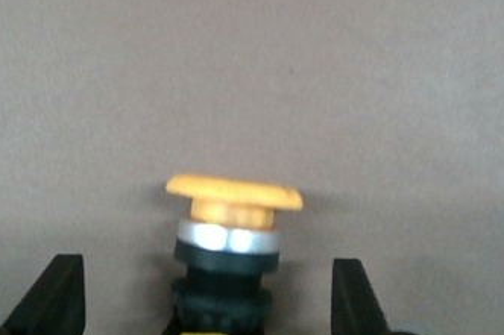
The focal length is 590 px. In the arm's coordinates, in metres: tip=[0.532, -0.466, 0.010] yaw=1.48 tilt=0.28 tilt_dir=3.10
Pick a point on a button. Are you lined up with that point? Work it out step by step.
Button: pixel (217, 322)
Where the gripper would land: (207, 305)
Gap right in the image ≈ 0.004 m
Gap up in the image ≈ -0.002 m
Image right, in the arm's axes = (cos(yaw), sin(yaw)) = (cos(1.48), sin(1.48)) = (0.091, 0.996)
Image up, in the arm's axes = (-sin(yaw), cos(yaw)) = (-0.996, 0.091)
Move = gap right * image right + gap up * image up = 0.004 * (0.091, 0.996) + (-0.002) * (-0.996, 0.091) = (0.002, 0.004) m
New position = tip + move = (0.532, -0.466) + (0.002, 0.004) = (0.534, -0.462) m
Distance to move = sqrt(0.002^2 + 0.004^2) = 0.004 m
Lined up (within 0.02 m)? 0.004 < 0.02, so yes
